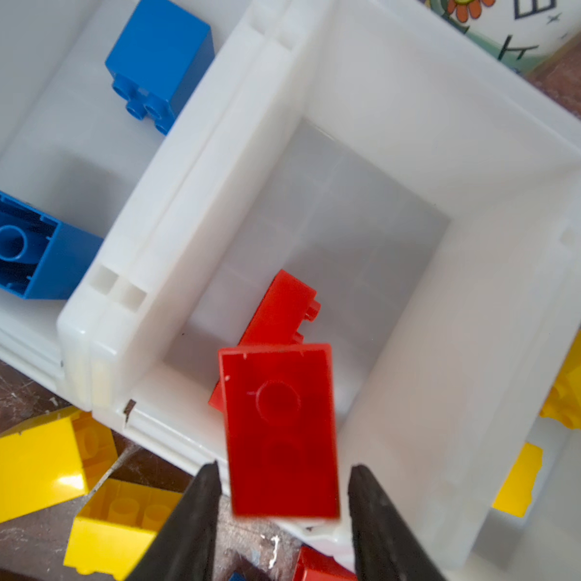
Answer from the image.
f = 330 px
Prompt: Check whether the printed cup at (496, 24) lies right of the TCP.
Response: Yep.

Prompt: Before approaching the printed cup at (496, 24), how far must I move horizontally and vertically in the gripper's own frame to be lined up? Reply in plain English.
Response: To line the gripper up with the printed cup at (496, 24) in its own frame, it should move 10.3 centimetres to the right and 12.3 centimetres up.

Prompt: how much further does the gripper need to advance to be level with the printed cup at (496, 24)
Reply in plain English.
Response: Approx. 12.7 centimetres.

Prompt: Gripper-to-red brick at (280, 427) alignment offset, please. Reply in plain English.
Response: Adjust 0.1 centimetres to the right and 1.6 centimetres up.

